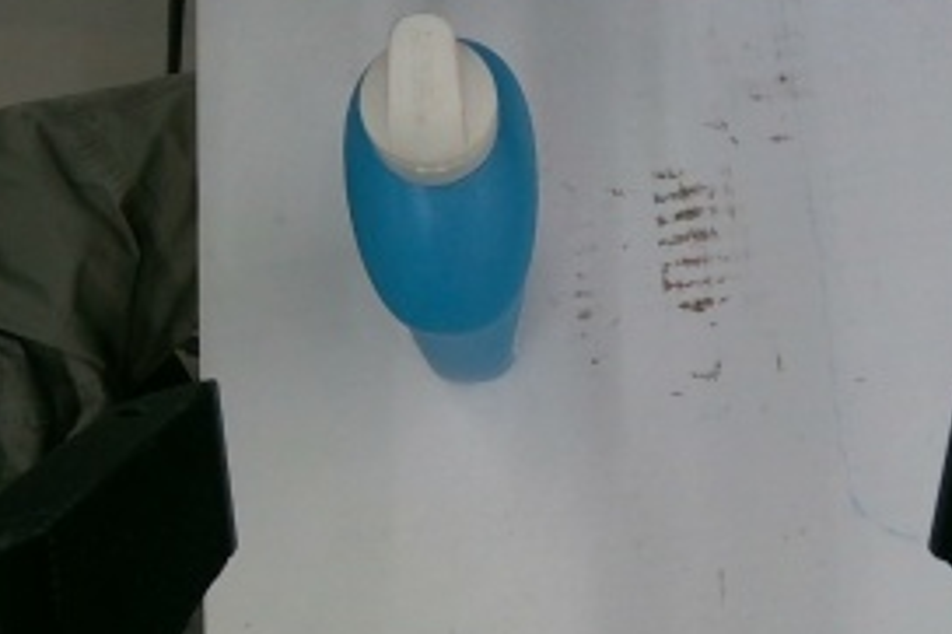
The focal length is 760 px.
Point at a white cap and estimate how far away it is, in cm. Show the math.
Position in the image: (432, 106)
Edges: (381, 56), (480, 155)
Apparent size = √((480 − 381)² + (155 − 56)²) = 140 px
True size ≈ 3.1 cm
Distance from the camera = focal length × true size ÷ apparent size = 760 × 3.1 ÷ 140 = 16.8 cm
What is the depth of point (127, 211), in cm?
49.1
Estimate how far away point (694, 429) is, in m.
0.359
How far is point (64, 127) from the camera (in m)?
0.487
